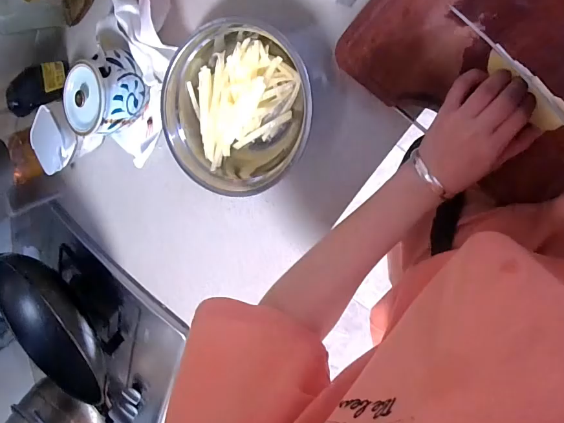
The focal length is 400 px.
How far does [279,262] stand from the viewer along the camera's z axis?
1.717 ft

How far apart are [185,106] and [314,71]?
0.511ft

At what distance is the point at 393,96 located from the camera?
363mm

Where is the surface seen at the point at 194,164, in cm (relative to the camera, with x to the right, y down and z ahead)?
(-10.4, -5.3, 45.3)

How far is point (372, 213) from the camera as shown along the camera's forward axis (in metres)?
0.36

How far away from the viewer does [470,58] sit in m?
0.31

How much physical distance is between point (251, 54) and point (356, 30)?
0.12 meters

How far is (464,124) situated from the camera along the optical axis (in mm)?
290

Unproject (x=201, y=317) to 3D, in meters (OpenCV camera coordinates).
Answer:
(-0.075, 0.088, 0.336)

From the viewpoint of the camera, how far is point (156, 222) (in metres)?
0.59

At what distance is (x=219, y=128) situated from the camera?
44.7cm

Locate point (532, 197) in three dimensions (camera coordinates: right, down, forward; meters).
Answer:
(0.239, -0.017, 0.330)

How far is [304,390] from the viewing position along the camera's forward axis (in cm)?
25.9

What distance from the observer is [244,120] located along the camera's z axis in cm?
43.3

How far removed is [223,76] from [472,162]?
28.0 cm
